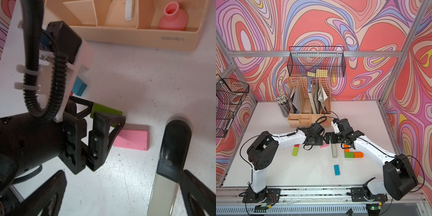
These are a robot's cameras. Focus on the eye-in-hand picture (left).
The stapler at <173, 145> lies roughly 6.7 cm from the fingertips.
